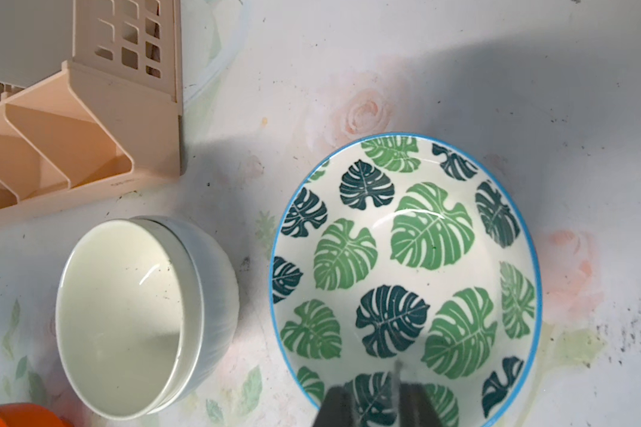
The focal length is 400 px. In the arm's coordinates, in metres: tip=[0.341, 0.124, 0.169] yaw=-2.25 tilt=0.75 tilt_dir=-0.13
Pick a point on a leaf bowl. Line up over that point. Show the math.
Leaf bowl: at (405, 260)
Spot straight below the gripper: (470, 317)
Gap right in the image ~ -0.035 m
Gap up in the image ~ 0.024 m
Image right, in the arm's axes = (cos(yaw), sin(yaw)) = (cos(-2.25), sin(-2.25)) = (-0.628, -0.778)
Image up, in the arm's axes = (-sin(yaw), cos(yaw)) = (0.778, -0.628)
Move = gap right * image right + gap up * image up = -0.035 * (-0.628, -0.778) + 0.024 * (0.778, -0.628) = (0.041, 0.012) m
New position = tip + move = (0.341, 0.124) + (0.041, 0.012) = (0.382, 0.136) m
Distance to move = sqrt(0.041**2 + 0.012**2) = 0.043 m
Already lined up (within 0.02 m)? 0.043 >= 0.02, so no
